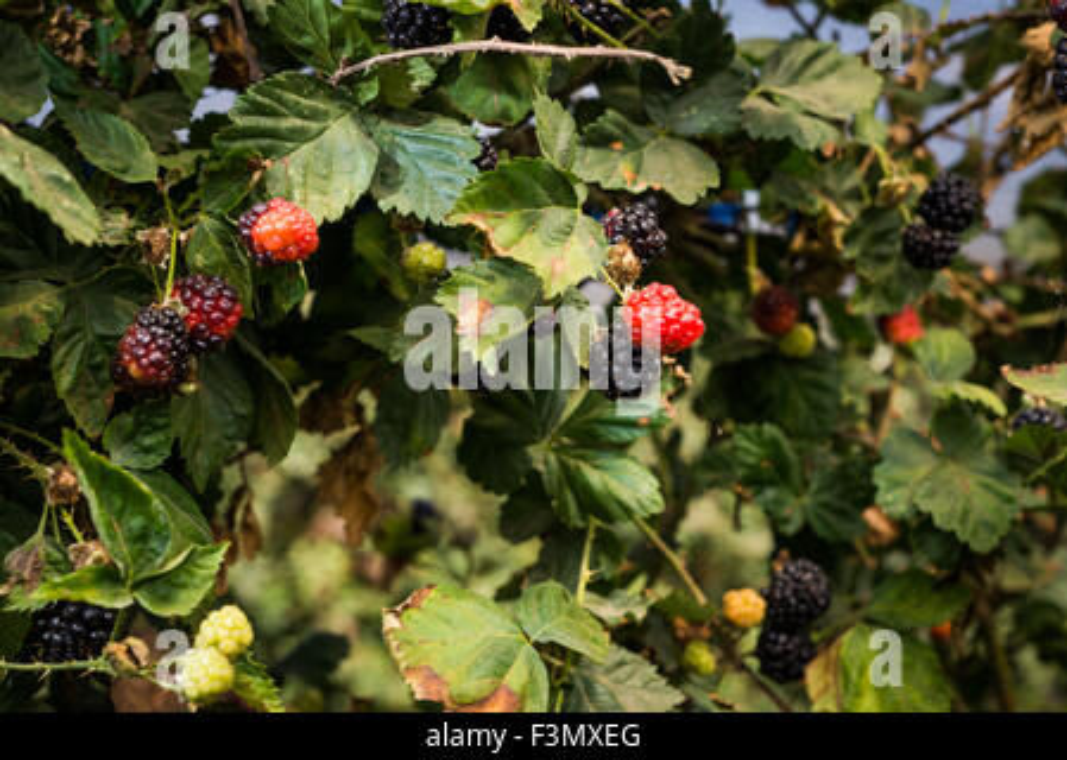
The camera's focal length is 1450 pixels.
**Question:** Measure the width of the thin branch at (516, 48) from the image. Measure in mm.
**Answer:** 3 millimetres

**Question:** Between the thin branch at (516, 48) and the cluster of blackberries at (177, 336), which object is physically bigger?
**Answer:** The thin branch

**Question:** The thin branch at (516, 48) from the cluster of blackberries at (177, 336), distance, in mm?
**Answer:** 121 millimetres

**Question:** Which would be longer on a tape measure, the ripe black blackberry at (70, 632) or the green leaf at (464, 651)?
**Answer:** The green leaf

**Question:** what is distance between the green leaf at (464, 651) and the ripe black blackberry at (70, 632)
Measure in mm.
**Answer:** 106 millimetres

**Question:** Estimate how far from the lens the ripe black blackberry at (70, 632) is. Measure in mm.
**Answer:** 387 millimetres

